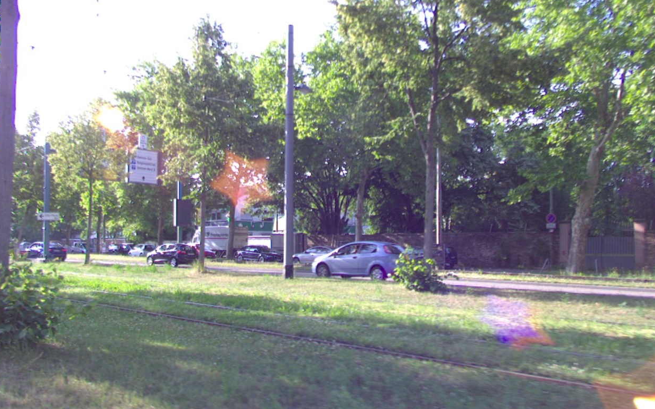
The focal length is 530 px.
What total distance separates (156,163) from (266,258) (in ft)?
32.8

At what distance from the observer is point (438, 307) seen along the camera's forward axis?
11.4 m

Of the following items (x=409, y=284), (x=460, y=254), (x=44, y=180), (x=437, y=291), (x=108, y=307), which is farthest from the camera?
(x=460, y=254)

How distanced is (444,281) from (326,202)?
38.2 metres

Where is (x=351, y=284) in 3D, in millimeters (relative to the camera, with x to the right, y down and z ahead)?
(739, 2441, 16517)

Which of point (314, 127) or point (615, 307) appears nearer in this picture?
point (615, 307)

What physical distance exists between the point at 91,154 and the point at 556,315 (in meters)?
23.7

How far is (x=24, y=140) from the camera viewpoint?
33.3m

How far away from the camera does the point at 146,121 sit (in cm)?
4539

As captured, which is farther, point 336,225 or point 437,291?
point 336,225

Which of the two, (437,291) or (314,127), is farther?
(314,127)

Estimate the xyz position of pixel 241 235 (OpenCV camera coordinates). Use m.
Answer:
(-9.40, 3.33, 57.45)

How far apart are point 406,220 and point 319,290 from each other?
34114 mm

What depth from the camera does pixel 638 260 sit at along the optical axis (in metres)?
32.2

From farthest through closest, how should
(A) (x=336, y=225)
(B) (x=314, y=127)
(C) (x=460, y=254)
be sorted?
(A) (x=336, y=225) → (C) (x=460, y=254) → (B) (x=314, y=127)

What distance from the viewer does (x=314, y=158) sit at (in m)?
33.6

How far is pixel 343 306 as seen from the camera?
10926 mm

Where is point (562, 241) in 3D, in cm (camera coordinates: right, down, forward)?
(1543, 241, 3520)

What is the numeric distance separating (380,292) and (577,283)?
989 cm

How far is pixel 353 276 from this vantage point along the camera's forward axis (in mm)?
19450

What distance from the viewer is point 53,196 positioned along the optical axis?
33471mm

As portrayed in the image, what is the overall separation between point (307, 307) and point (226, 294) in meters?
3.41

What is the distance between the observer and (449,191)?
43.9m
